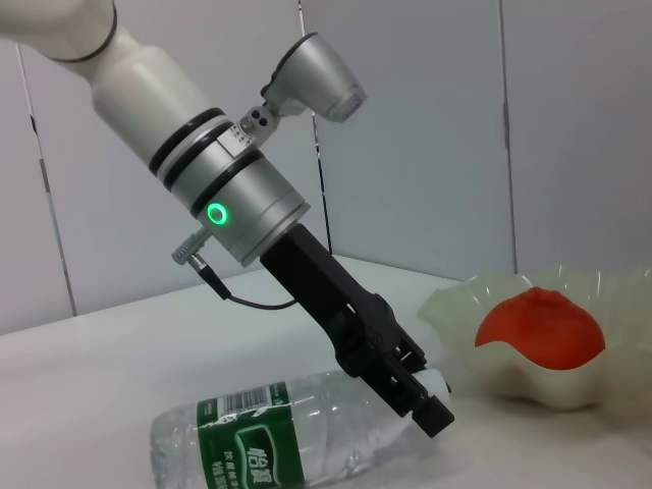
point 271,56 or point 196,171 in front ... point 196,171
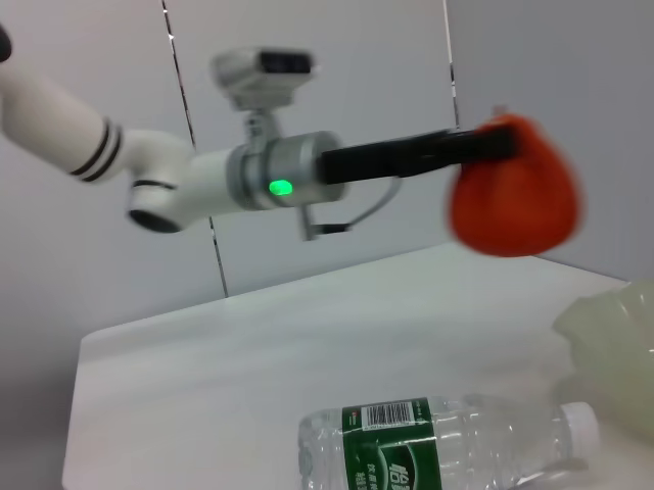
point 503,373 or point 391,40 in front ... point 503,373
